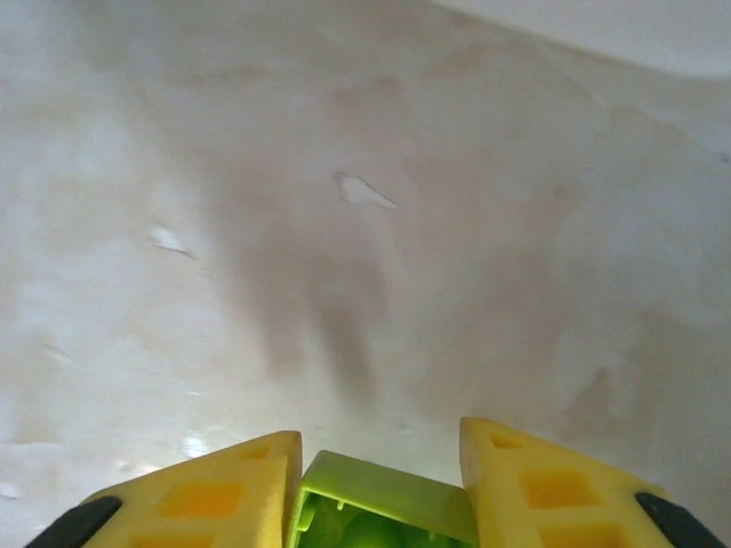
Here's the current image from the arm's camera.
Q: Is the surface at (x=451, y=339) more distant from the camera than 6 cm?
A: yes
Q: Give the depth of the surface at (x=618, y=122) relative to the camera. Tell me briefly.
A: That's 10.9 cm.
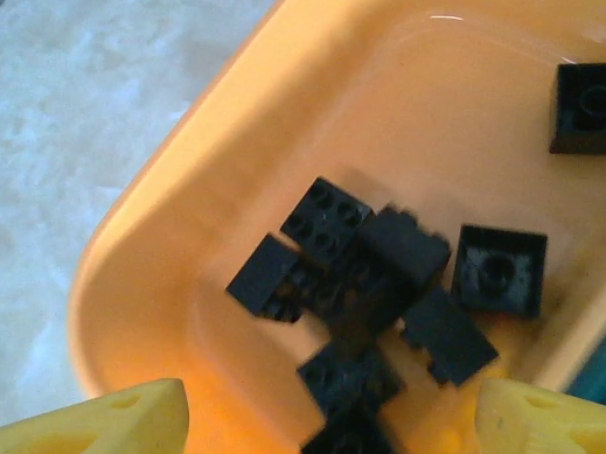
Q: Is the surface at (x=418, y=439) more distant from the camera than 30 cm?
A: no
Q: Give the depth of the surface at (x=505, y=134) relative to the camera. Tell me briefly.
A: That's 20.3 cm.
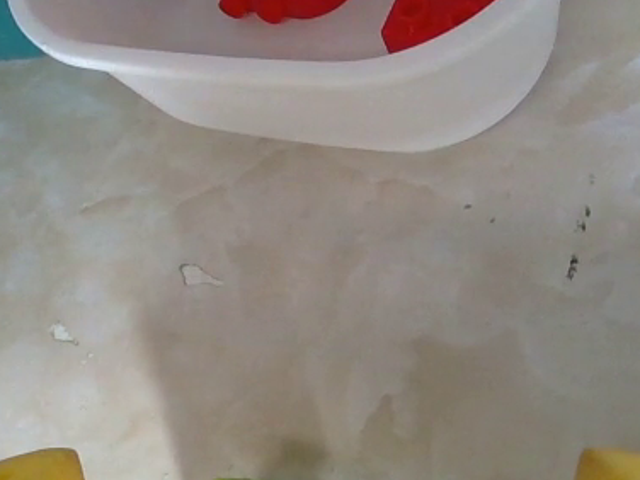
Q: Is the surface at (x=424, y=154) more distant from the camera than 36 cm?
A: no
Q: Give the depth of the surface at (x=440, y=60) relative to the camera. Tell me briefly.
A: That's 13.6 cm.
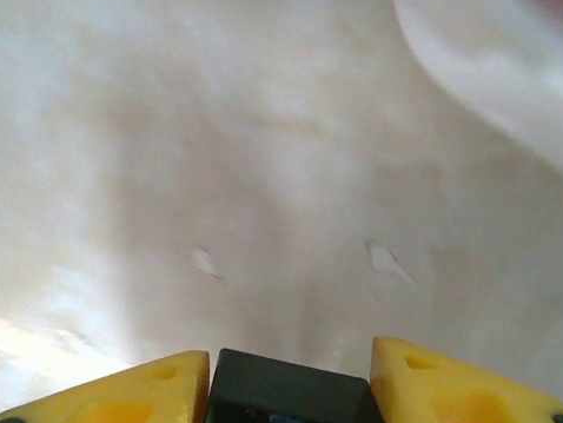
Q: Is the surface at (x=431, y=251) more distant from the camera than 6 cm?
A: yes
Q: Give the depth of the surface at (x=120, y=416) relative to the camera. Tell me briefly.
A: That's 6.7 cm.
